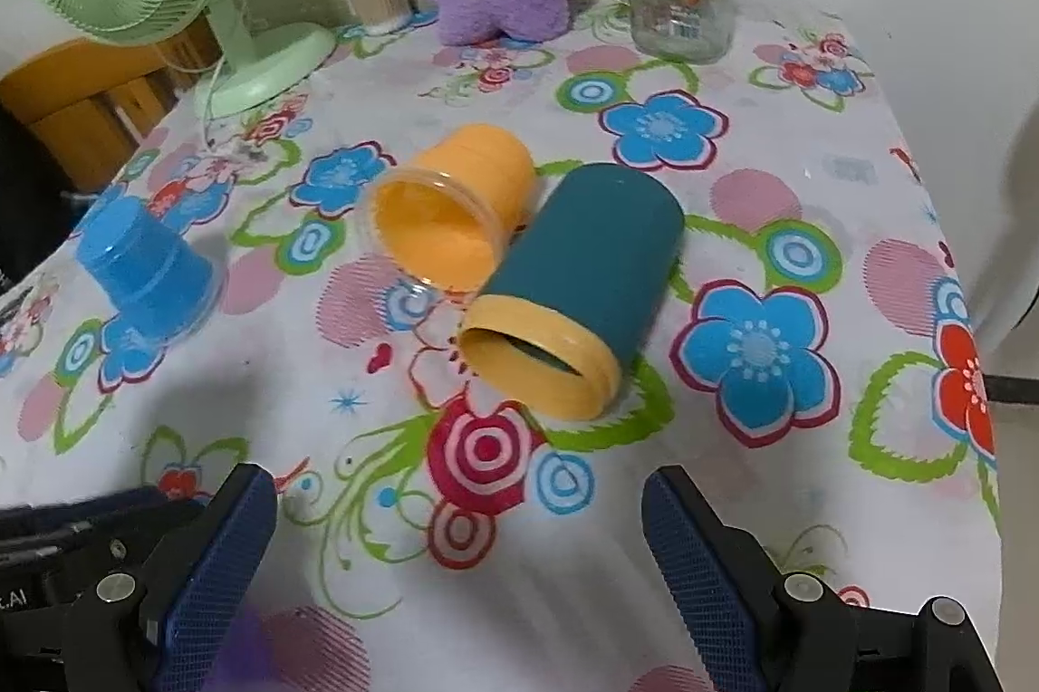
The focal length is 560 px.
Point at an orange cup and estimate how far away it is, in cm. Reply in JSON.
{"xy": [444, 189], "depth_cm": 23.3}
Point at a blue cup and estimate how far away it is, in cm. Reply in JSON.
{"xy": [142, 264], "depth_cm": 28.1}
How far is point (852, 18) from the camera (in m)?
0.384
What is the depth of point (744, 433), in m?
0.202
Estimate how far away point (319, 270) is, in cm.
32.1
